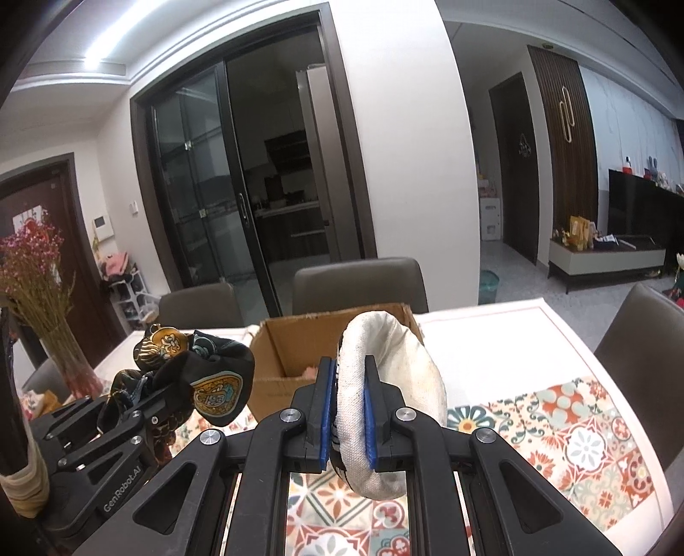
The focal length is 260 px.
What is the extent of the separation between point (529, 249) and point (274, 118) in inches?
139.84

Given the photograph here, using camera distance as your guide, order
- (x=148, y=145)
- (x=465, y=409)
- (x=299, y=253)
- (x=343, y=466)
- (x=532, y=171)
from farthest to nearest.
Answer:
(x=299, y=253) > (x=532, y=171) > (x=148, y=145) > (x=465, y=409) > (x=343, y=466)

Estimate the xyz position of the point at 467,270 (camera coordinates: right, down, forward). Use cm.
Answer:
(69.7, -13.9, 139.6)

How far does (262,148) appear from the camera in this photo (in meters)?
3.060

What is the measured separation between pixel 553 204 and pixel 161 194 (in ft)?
10.704

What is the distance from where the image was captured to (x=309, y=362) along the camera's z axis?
1.453 ft

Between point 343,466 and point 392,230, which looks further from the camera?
point 392,230

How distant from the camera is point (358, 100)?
1.059 metres

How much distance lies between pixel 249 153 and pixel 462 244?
123.20 inches

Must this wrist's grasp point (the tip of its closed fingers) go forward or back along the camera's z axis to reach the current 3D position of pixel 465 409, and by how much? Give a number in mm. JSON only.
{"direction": "forward", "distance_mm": 226}

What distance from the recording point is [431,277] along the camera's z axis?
1446mm

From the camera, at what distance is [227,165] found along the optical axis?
1.374 meters

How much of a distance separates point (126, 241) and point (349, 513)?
232.3 cm

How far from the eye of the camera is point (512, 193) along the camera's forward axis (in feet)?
8.519

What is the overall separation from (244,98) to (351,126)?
2462 mm

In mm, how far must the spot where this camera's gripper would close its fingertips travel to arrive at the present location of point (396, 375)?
25

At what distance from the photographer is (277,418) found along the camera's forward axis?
0.078 m

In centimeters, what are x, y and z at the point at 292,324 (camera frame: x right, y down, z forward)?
(-8.5, 4.8, 41.3)

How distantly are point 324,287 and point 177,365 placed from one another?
0.600 m

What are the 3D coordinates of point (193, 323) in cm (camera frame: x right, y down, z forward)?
(-51.5, 9.6, 78.1)

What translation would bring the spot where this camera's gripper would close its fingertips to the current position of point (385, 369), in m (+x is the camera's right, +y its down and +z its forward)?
(0.020, 0.003, 0.006)

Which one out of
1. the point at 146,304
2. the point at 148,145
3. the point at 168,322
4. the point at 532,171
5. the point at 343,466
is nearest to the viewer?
the point at 343,466

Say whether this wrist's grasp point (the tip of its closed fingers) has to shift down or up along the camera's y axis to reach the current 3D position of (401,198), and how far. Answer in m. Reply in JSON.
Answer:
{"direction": "up", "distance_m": 0.529}

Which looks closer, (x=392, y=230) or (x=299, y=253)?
(x=392, y=230)

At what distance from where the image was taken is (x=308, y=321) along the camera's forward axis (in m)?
0.410

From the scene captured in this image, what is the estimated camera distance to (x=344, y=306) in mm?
720

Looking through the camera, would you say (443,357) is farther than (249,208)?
No
